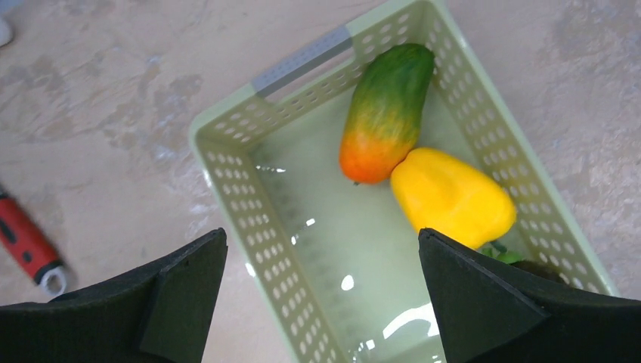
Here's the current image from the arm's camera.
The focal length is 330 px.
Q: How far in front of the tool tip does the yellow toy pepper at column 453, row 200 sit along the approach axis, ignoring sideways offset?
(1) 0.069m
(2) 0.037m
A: (1) 0.069m
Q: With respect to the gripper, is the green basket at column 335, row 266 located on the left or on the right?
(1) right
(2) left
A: (1) right
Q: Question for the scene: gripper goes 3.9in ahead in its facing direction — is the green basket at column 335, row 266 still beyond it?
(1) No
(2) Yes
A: (1) No
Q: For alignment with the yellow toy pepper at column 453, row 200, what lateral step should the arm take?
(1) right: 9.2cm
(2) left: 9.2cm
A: (1) right: 9.2cm
